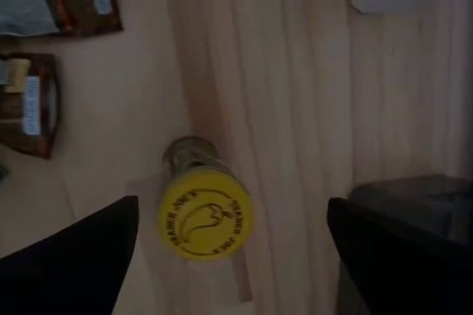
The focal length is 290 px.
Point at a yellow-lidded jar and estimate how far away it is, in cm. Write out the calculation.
Location: (204, 214)
Edge pixels: (161, 197), (250, 197)
Span in pixels = 250 - 161 = 89 px
Real span ≈ 4.0 cm
Depth = focal length * real span / span in pixels = 290 * 4.0 / 89 = 13.0 cm
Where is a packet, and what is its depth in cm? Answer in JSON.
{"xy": [16, 96], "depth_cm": 19.4}
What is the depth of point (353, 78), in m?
0.24
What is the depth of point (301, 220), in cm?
27.3
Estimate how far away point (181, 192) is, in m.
0.13
